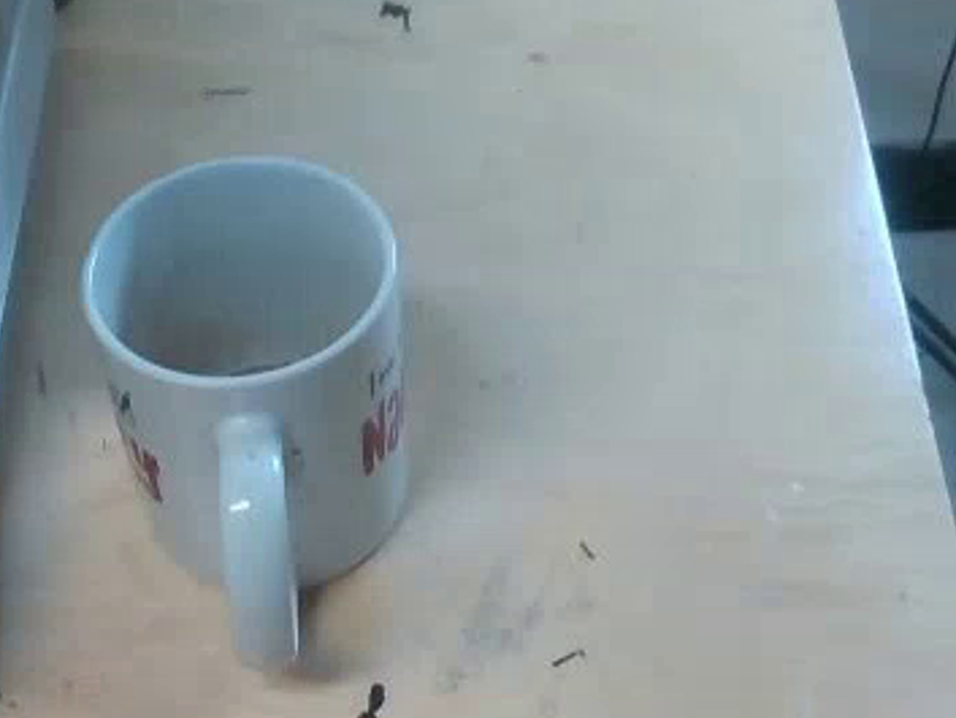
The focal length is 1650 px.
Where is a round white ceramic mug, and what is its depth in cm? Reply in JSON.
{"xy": [239, 283], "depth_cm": 46.7}
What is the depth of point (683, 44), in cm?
59.2
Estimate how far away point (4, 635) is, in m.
0.479
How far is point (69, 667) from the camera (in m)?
0.471
